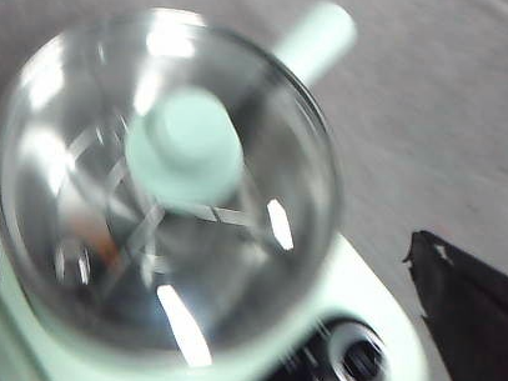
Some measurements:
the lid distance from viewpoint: 225 mm
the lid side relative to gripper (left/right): left
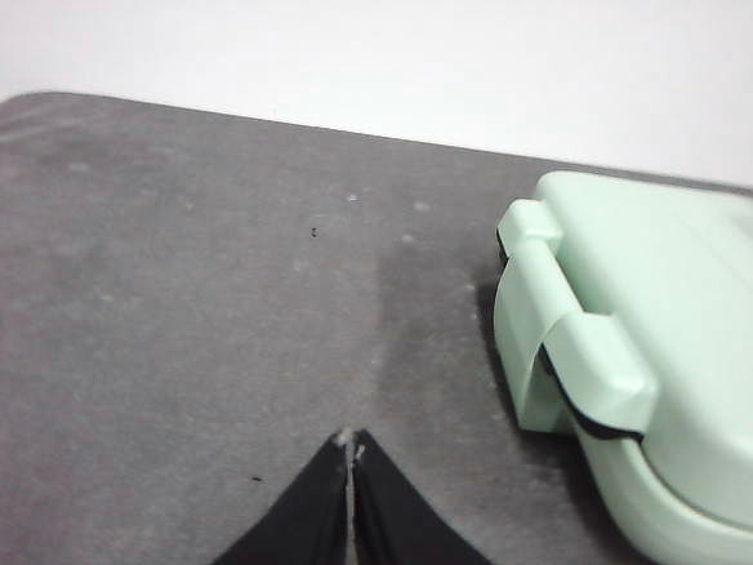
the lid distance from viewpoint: 232 mm
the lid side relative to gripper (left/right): right
